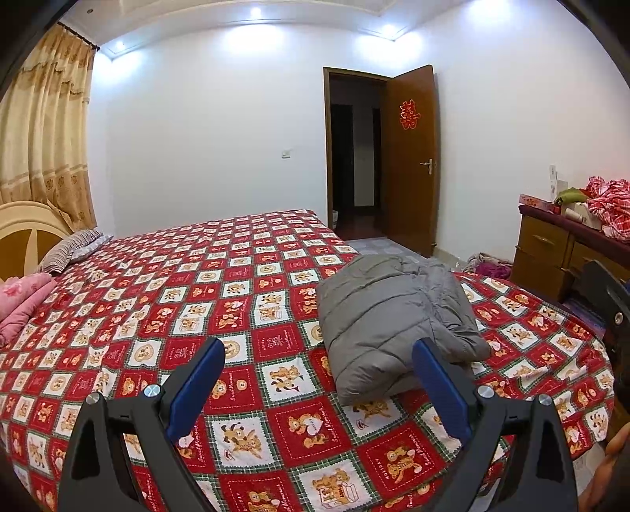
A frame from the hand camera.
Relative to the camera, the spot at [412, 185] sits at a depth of 2.2m.
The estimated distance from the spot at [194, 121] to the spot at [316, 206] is 1.5m.
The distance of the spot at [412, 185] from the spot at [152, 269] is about 2.3m.
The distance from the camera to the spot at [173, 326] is 0.5m.
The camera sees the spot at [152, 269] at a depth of 0.8m.
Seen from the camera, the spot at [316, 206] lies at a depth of 2.4m.
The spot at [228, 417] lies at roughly 0.3m from the camera.
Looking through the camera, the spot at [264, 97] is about 1.8m away.
